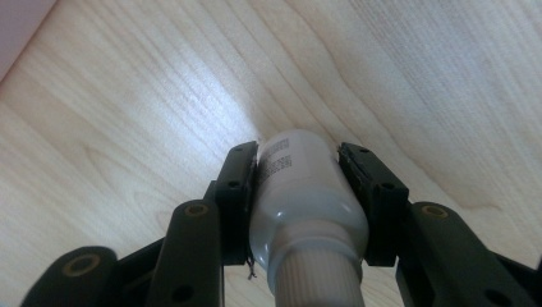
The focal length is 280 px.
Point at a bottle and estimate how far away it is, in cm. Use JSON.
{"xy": [306, 192], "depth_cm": 7.2}
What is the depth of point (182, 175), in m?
0.135
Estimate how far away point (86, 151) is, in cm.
13.4
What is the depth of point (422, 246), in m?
0.062
